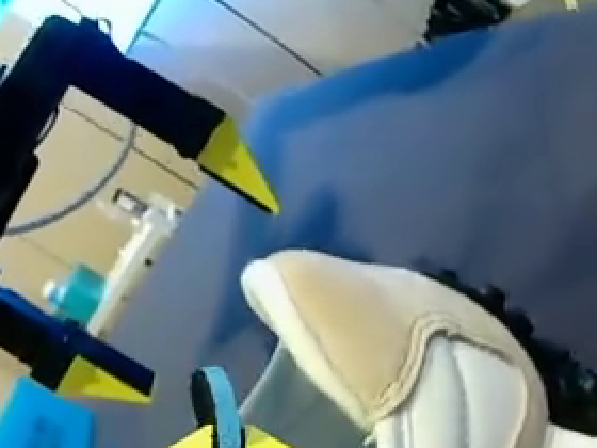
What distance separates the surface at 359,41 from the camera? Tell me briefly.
It's about 83.6 inches away.
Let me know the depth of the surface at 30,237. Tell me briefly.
It's roughly 81.7 inches from the lens.
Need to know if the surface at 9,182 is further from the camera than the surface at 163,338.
nope
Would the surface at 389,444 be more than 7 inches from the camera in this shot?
nope
